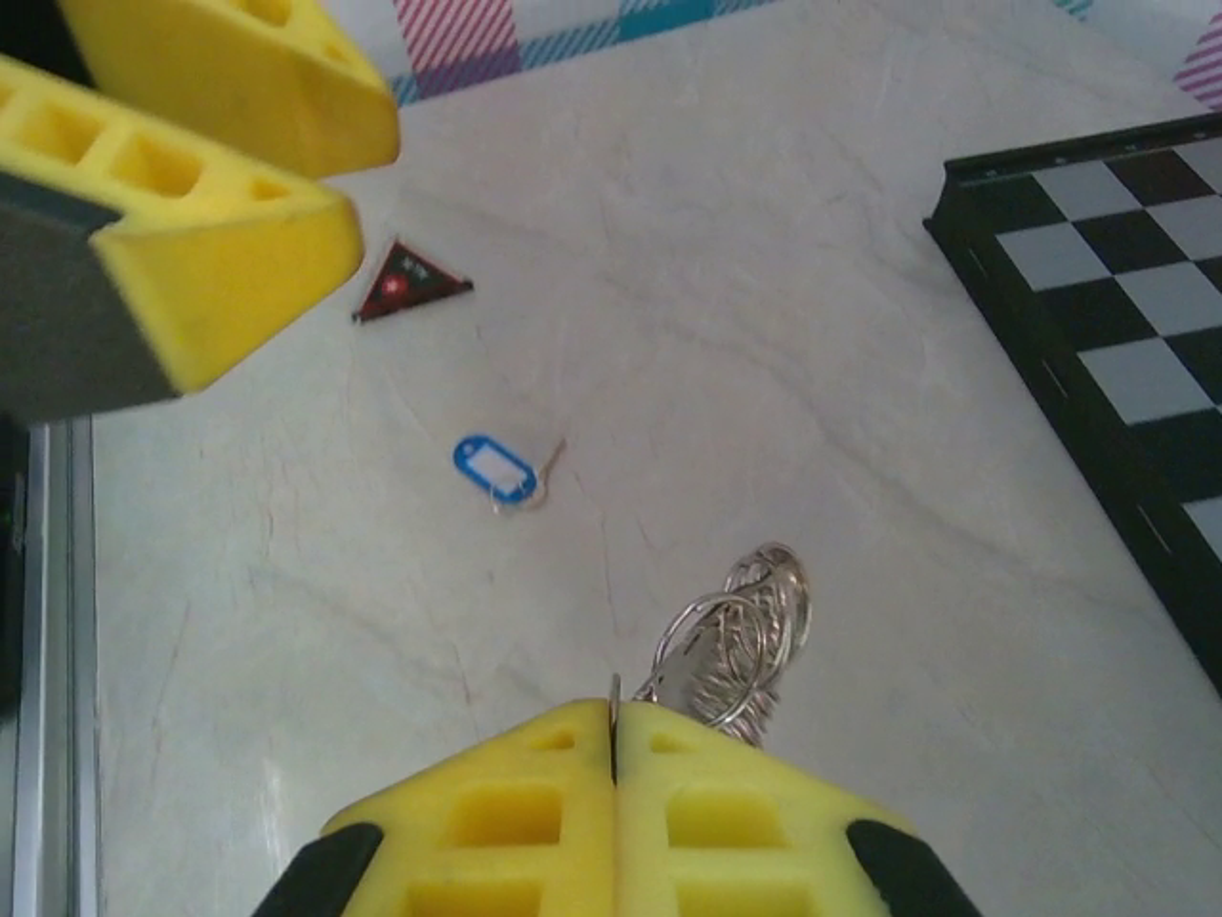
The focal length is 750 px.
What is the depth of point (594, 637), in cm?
32.1
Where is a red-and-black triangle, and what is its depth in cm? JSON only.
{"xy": [405, 285], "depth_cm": 43.1}
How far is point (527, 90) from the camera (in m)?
0.540
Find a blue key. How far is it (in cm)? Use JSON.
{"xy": [495, 465], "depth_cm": 36.7}
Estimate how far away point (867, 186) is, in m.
0.462
